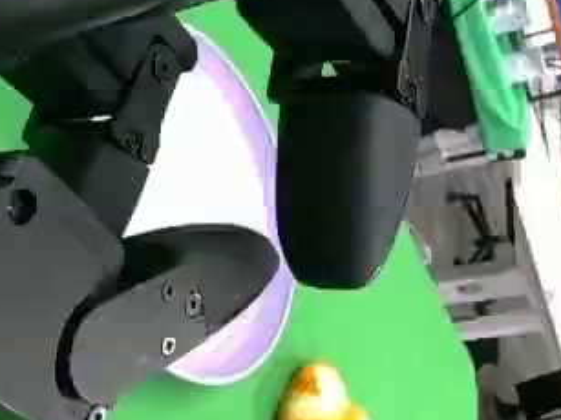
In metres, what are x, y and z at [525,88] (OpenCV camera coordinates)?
(0.421, -0.210, 1.203)

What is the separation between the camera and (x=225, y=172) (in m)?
0.443

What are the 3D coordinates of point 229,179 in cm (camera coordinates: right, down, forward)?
(-3.1, -1.9, 44.5)

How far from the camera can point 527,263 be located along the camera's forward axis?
46.72 inches

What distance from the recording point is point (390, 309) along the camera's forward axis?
658mm

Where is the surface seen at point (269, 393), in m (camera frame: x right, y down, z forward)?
(-0.006, 0.111, 0.451)

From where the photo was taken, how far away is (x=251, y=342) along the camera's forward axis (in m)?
0.409

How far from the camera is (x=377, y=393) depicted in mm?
595

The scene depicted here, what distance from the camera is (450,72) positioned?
41.46 inches

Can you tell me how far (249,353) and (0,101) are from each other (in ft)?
0.612

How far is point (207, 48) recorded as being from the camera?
1.364 ft

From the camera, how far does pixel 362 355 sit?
58.4 centimetres

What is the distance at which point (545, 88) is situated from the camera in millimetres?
1269
